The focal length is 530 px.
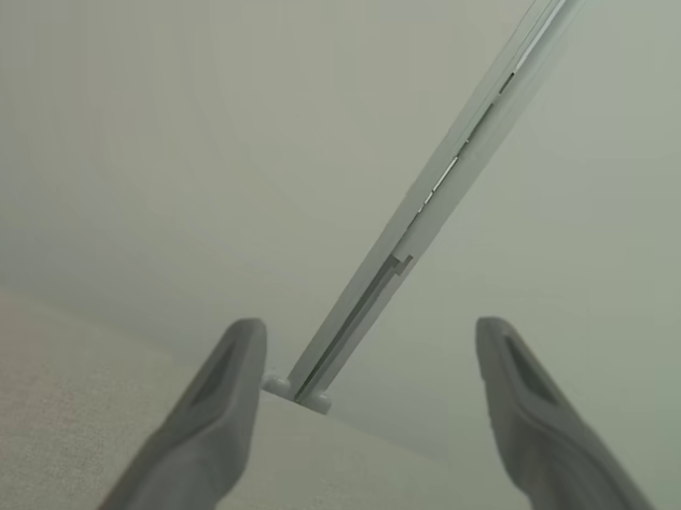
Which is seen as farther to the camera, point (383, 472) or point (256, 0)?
point (256, 0)

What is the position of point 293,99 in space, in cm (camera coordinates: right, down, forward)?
(-5.6, -19.0, 67.1)

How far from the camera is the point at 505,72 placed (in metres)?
0.701

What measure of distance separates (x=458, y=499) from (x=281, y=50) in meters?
0.539

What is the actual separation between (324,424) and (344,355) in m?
0.321

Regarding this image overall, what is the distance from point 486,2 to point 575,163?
0.260 metres

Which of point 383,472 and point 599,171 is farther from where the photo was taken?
point 599,171

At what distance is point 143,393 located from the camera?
391mm

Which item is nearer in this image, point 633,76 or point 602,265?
point 633,76

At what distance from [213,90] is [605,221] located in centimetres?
59.4

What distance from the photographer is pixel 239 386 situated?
86 millimetres

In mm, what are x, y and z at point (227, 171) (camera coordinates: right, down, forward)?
(-140, -104, 688)

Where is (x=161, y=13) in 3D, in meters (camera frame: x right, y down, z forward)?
(-0.197, -0.267, 0.618)

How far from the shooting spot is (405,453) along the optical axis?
529 mm

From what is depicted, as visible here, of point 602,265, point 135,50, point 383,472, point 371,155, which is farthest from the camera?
point 602,265

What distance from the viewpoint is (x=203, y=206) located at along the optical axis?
69.8 cm

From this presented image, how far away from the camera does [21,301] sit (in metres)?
0.421

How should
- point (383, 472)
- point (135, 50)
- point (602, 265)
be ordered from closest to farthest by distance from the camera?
point (383, 472) < point (135, 50) < point (602, 265)

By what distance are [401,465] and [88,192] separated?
0.490 m

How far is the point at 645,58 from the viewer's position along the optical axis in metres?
0.718

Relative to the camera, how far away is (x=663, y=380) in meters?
0.923

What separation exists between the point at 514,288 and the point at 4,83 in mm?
716

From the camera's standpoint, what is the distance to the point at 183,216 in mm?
699
